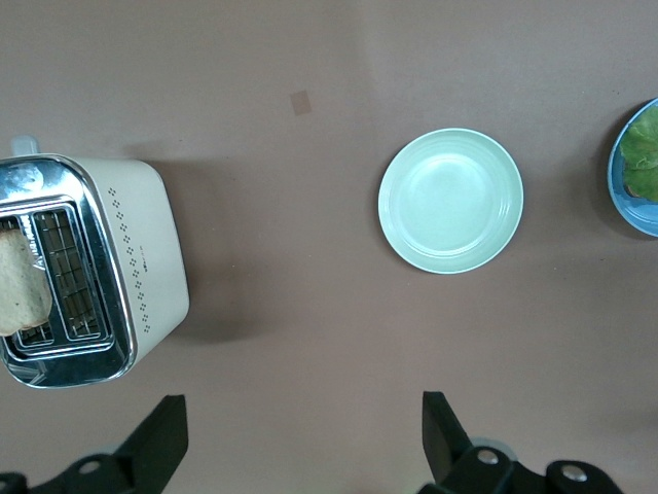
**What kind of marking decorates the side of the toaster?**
Its white side has rows of small dark marks forming a simple dotted pattern.

**Say whether pixel (58, 31) sits closer to the lens than the toaster near (135, 258) does. Return a boolean.**
False

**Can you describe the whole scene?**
A white and chrome toaster with a slice of bread in it sits on the left, and an empty pale green plate is to the right of the middle. At the right edge, a blue dish holding something green and leafy is partly in view. Two black gripper fingers reach in from the bottom.

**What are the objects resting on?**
A plain greyish-beige surface.

**Range to pixel (109, 432) in meters?**
0.657 meters

